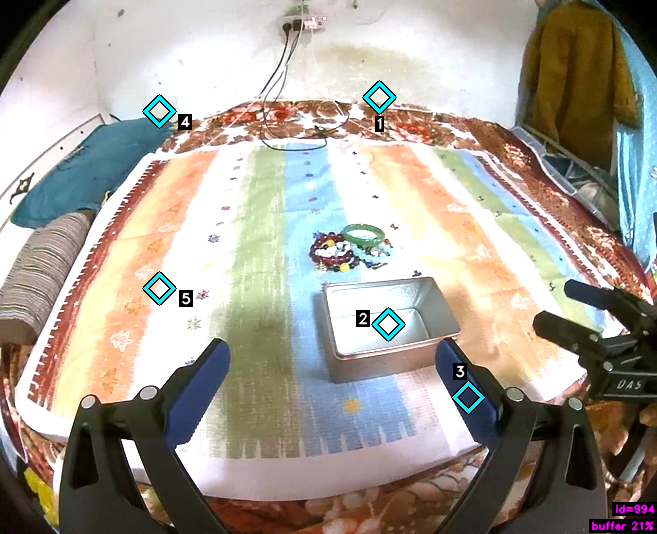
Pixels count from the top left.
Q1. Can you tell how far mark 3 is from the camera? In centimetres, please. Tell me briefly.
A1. Along the camera's viewing axis, mark 3 is 7.6 centimeters out.

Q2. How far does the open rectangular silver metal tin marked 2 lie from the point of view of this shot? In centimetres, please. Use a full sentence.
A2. The open rectangular silver metal tin marked 2 appears at a camera distance of 31.8 centimeters.

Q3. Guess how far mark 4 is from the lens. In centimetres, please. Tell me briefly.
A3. From the lens, mark 4 is about 74.5 centimeters away.

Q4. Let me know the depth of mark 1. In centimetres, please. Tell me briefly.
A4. The image puts mark 1 at a depth of 89.0 centimeters.

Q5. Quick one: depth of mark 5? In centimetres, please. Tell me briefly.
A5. The camera is separated from mark 5 by 32.8 centimeters.

